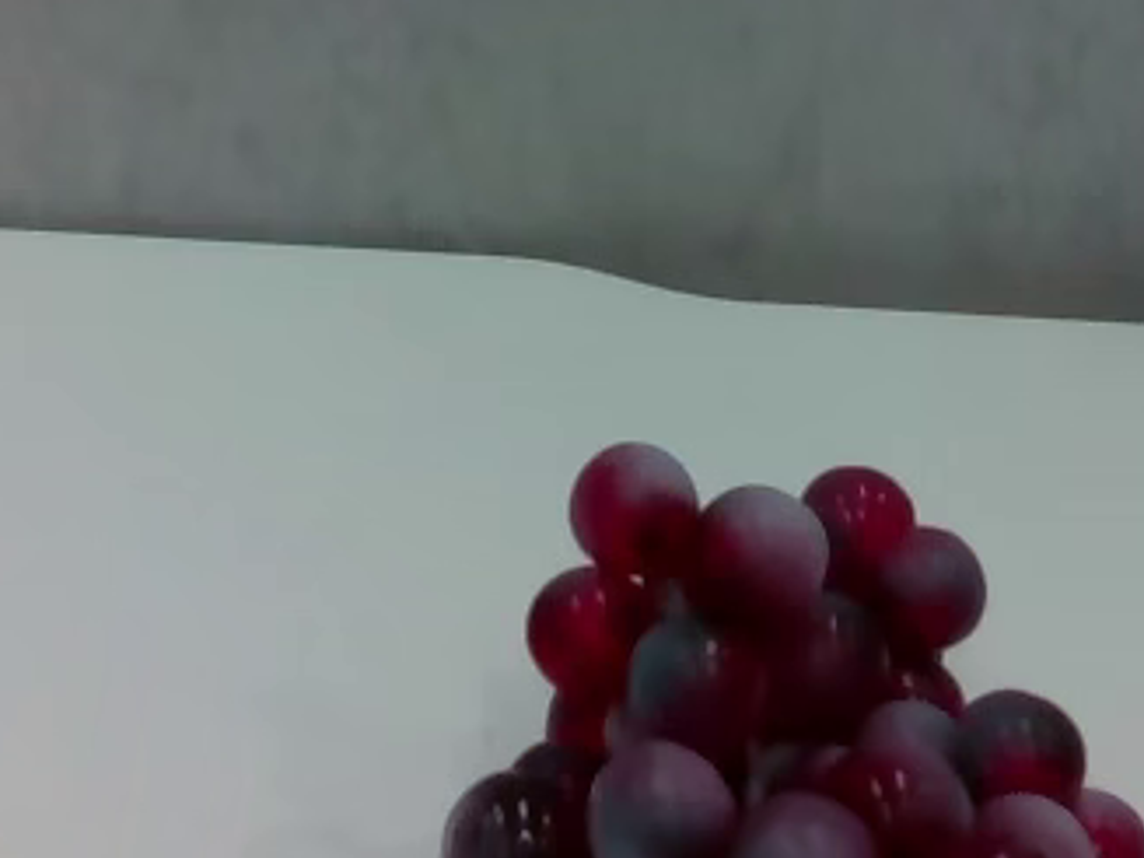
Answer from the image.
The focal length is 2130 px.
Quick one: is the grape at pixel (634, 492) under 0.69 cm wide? Nope
